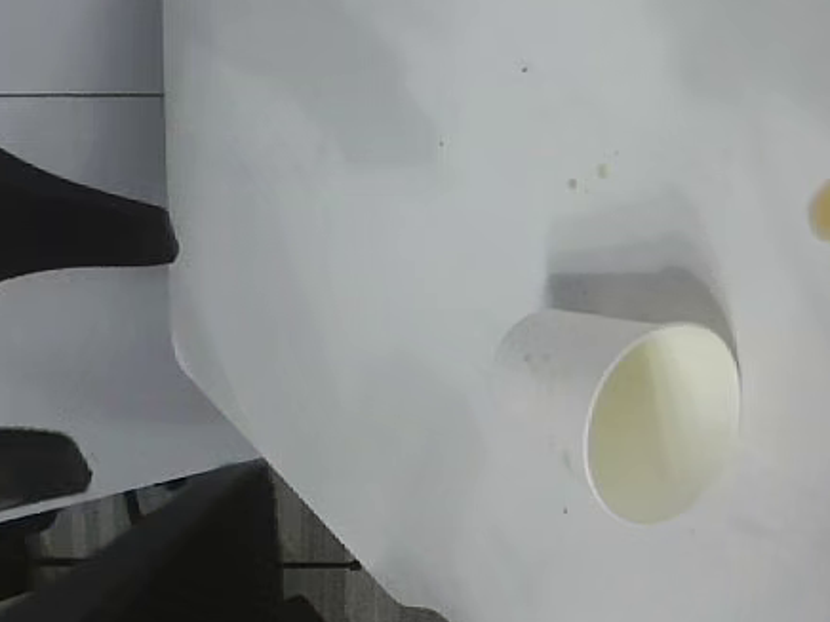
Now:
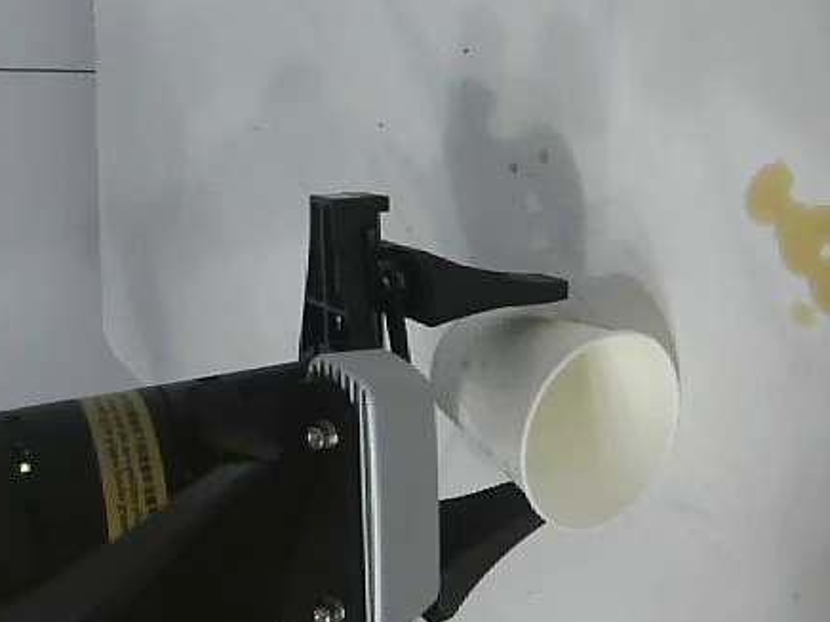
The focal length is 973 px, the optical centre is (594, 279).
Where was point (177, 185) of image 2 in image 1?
[240, 201]
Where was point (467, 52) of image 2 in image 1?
[524, 71]
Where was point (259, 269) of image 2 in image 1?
[320, 283]
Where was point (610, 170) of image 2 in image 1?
[668, 184]
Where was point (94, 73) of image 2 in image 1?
[160, 94]
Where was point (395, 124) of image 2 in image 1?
[452, 140]
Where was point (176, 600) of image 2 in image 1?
on the gripper
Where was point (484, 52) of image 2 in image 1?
[541, 68]
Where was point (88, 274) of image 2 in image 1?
[154, 288]
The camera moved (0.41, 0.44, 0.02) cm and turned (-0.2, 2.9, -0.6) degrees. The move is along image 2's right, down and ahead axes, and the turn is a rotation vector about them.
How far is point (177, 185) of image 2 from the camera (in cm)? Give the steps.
In image 1: (240, 201)
Lens distortion: small
Corrected for the turn = (240, 201) rotated by (0.2, -2.9, 0.6) degrees = (184, 192)
Parallax in x = 184 − 177 = 7 px, too small to triangulate
Depth by eye ≈ 67.5 cm
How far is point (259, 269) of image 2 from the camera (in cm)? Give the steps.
In image 1: (320, 283)
Lens distortion: small
Corrected for the turn = (320, 283) rotated by (0.2, -2.9, 0.6) degrees = (266, 276)
Parallax in x = 266 − 259 = 7 px, too small to triangulate
Depth by eye ≈ 60.0 cm
